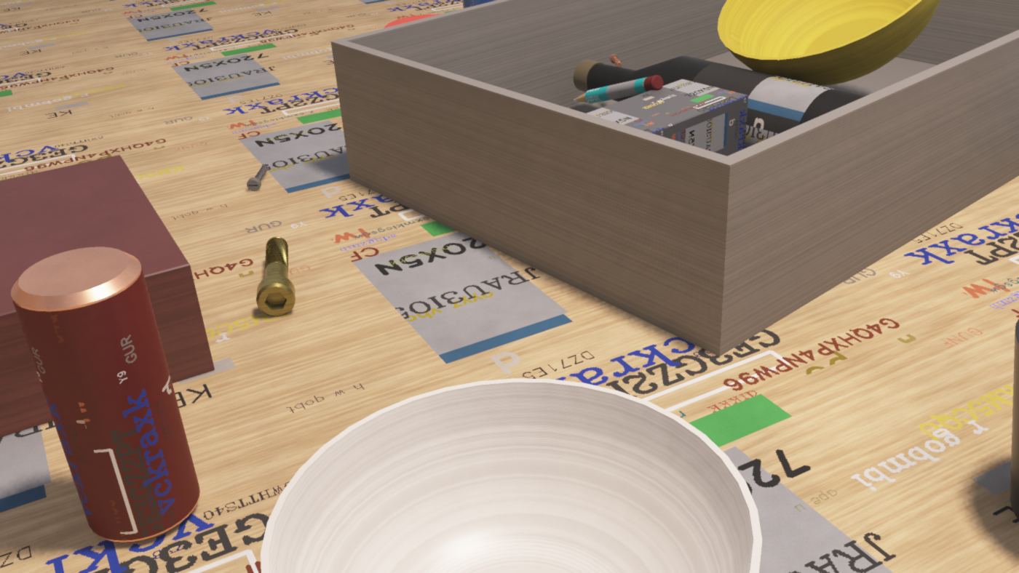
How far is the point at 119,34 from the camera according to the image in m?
1.370

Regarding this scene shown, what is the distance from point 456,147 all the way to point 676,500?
366 millimetres

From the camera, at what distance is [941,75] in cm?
64.5

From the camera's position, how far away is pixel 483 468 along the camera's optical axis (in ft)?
1.503

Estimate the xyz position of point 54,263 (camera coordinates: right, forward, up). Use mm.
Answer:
(-198, 433, 10)

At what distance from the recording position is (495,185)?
2.278 ft

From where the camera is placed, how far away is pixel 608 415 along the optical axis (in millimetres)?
446

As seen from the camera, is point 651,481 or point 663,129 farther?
point 663,129

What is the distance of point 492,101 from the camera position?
0.663 meters

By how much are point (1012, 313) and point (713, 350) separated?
0.190 meters

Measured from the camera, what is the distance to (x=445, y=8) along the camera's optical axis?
4.593 feet

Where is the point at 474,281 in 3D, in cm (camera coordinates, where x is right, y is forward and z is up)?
(-2.4, 68.1, 0.4)

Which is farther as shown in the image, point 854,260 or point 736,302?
point 854,260

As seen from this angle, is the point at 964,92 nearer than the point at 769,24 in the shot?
Yes

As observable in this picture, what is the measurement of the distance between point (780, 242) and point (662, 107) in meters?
0.193

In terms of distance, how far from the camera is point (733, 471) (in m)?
0.391

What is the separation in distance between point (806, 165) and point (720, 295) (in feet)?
0.302
